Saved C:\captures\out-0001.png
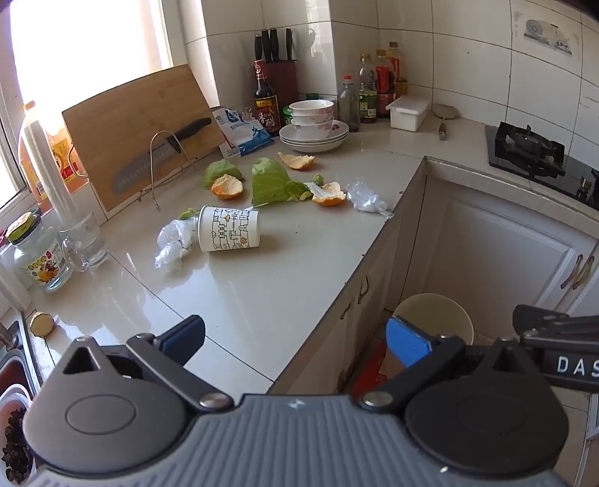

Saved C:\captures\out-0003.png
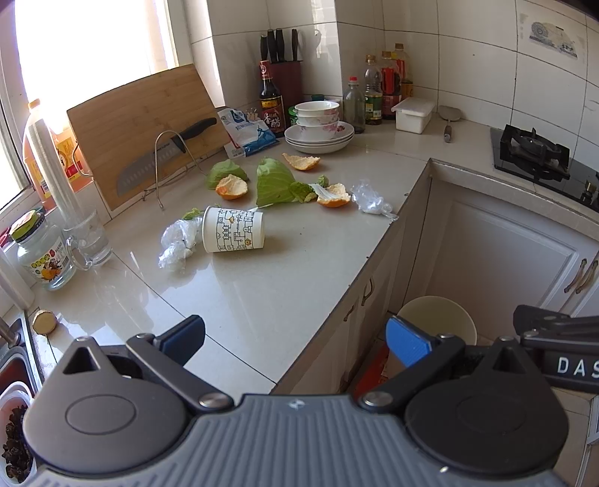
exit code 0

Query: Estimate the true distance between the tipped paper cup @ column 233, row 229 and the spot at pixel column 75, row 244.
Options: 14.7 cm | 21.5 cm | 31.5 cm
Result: 31.5 cm
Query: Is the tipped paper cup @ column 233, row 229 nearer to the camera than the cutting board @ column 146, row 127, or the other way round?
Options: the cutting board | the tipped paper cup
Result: the tipped paper cup
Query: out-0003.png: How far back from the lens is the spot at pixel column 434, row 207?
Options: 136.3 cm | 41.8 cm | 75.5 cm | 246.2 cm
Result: 75.5 cm
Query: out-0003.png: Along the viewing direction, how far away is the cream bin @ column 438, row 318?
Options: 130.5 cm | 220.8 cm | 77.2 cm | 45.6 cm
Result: 77.2 cm
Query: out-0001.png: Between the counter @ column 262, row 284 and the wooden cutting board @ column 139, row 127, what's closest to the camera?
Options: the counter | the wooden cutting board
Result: the counter
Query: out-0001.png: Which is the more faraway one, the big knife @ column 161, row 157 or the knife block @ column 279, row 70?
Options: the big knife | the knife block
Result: the knife block
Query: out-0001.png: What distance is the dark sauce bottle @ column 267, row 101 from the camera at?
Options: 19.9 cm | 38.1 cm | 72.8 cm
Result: 72.8 cm
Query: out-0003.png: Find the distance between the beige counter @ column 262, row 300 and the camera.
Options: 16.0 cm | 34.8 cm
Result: 34.8 cm
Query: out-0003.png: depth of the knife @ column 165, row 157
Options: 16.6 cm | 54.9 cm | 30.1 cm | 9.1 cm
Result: 54.9 cm
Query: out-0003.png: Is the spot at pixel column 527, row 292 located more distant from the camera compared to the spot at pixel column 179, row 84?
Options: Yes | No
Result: Yes
